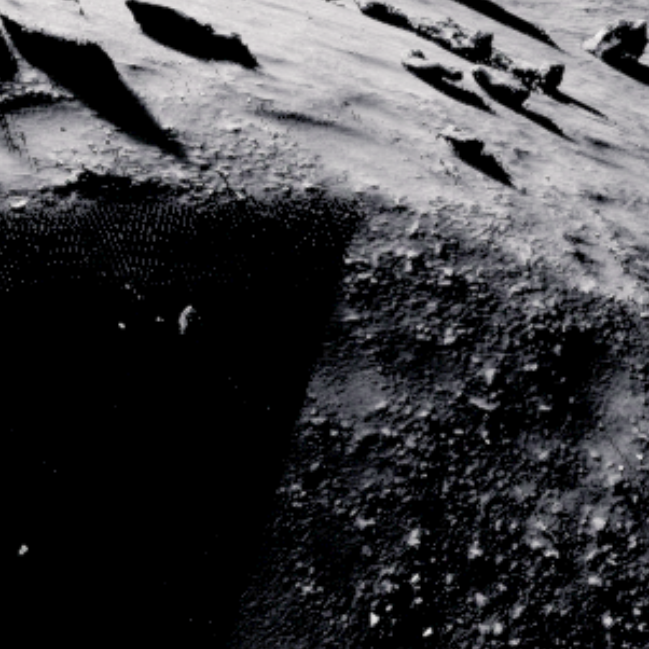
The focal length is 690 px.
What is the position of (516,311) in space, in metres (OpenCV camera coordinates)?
(1.41, -0.12, 4.99)

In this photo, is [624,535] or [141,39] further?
[141,39]

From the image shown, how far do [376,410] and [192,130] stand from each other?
8.16 feet

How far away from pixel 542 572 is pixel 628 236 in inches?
180

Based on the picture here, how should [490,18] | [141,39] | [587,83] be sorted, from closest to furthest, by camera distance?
[141,39], [587,83], [490,18]

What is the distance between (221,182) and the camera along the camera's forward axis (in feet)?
14.9

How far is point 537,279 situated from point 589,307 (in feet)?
1.51

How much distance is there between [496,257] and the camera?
5.30 metres

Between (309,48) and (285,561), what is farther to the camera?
(309,48)

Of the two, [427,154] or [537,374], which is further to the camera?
[427,154]

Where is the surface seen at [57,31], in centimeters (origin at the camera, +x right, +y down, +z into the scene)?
(-225, -250, 567)

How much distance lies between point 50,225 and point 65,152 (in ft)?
2.37

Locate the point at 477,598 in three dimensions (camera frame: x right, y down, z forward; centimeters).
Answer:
(77, 133, 356)

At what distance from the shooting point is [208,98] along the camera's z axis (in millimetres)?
5637

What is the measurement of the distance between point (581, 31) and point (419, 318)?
1438 inches

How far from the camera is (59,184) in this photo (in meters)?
3.91

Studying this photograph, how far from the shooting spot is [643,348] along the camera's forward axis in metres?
5.26

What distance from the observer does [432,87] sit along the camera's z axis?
981cm

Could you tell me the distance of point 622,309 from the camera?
215 inches

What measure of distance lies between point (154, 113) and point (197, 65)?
63.1 inches

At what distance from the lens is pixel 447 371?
440cm

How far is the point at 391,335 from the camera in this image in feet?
14.5

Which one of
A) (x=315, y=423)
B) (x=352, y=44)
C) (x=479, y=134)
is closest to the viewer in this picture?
(x=315, y=423)
